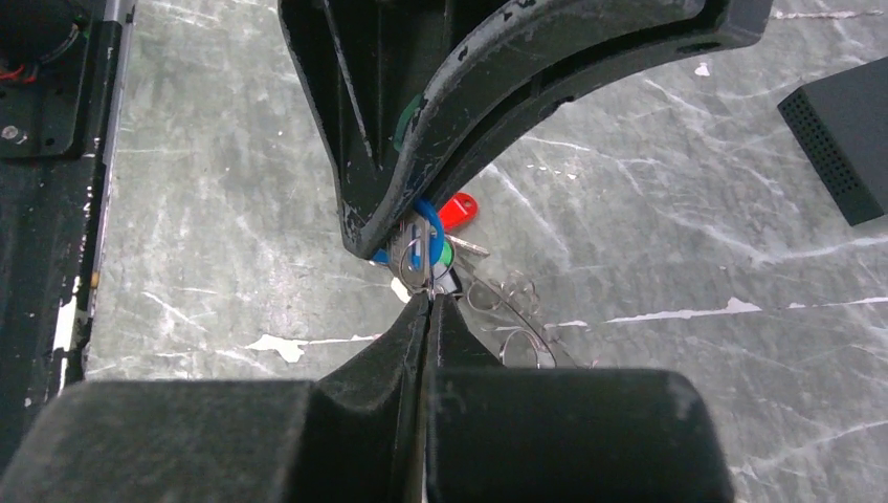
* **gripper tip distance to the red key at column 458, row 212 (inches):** 6
